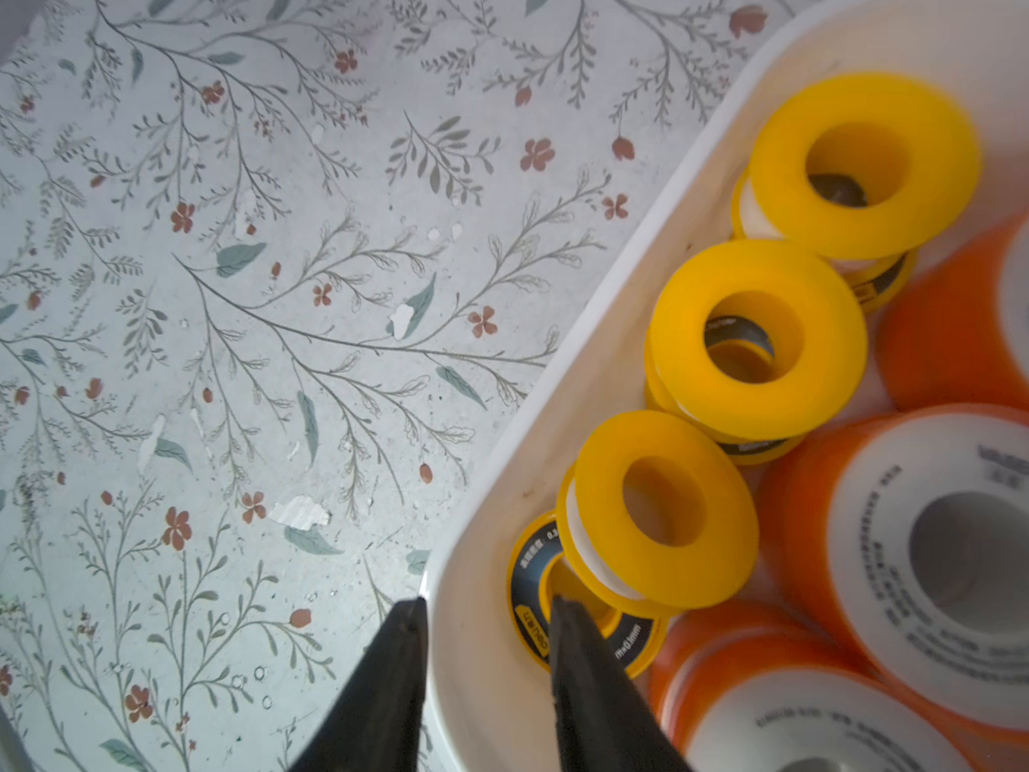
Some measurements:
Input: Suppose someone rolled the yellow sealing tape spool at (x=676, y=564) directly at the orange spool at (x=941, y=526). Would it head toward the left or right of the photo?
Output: Right.
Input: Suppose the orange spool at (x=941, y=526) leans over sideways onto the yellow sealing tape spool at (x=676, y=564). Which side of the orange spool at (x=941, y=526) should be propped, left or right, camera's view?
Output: Left.
